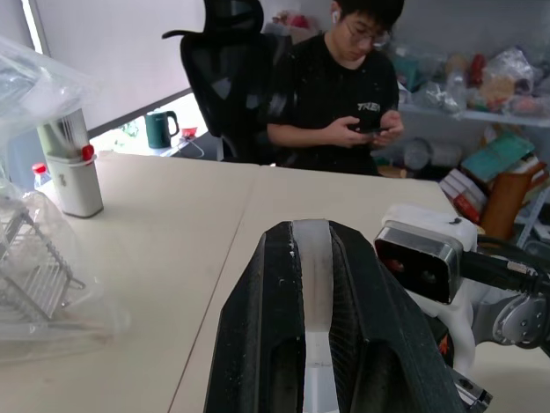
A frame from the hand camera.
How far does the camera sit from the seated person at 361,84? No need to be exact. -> Depth: 39 inches.
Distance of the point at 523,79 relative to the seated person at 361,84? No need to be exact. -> 34 inches
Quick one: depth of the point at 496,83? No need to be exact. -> Its depth is about 56 inches.
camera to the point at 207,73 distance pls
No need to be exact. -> Roughly 41 inches from the viewpoint.
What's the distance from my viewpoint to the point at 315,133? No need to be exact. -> Its depth is about 40 inches.
